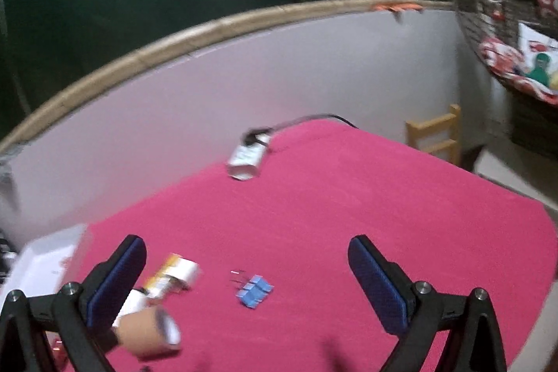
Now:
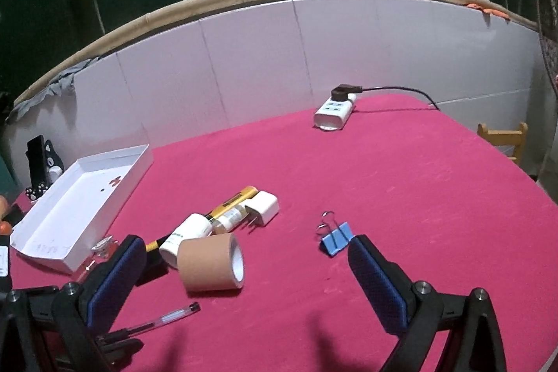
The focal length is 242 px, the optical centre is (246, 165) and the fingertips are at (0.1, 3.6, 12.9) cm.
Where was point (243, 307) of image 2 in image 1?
[187, 364]
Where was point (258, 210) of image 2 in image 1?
[180, 278]
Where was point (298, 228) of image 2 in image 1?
[220, 288]
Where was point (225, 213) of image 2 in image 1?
[156, 284]
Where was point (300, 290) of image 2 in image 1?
[230, 343]
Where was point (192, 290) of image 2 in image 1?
[141, 355]
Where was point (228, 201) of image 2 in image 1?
[157, 272]
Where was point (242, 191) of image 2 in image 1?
[166, 260]
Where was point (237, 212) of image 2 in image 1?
[166, 282]
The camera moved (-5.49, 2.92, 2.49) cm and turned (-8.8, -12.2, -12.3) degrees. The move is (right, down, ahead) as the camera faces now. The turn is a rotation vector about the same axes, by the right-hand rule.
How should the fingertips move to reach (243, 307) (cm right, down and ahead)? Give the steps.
Match in image 1: (187, 364)
Lens distortion: too large to triangulate
Estimated depth ≈ 19.1 cm
Right of the camera ≈ -0.3 cm
Down from the camera ≈ 12.8 cm
From the fingertips = (right, down, depth) − fingertips = (-0.3, 12.8, 19.1) − (0.1, 3.6, 12.9) = (-0.4, 9.2, 6.2) cm
Is that point where the fingertips would close? no
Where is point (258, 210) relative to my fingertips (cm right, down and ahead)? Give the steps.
Match in image 1: (180, 278)
Lens distortion: too large to triangulate
Estimated depth ≈ 25.9 cm
Right of the camera = (x − centre x) × depth ÷ focal length = (258 − 246) × 25.9 ÷ 242 = 1.3 cm
Down from the camera = (y − centre y) × depth ÷ focal length = (210 − 165) × 25.9 ÷ 242 = 4.8 cm
From the fingertips = (right, down, depth) − fingertips = (1.3, 4.8, 25.9) − (0.1, 3.6, 12.9) = (1.2, 1.2, 13.0) cm
Is that point where the fingertips would close? no
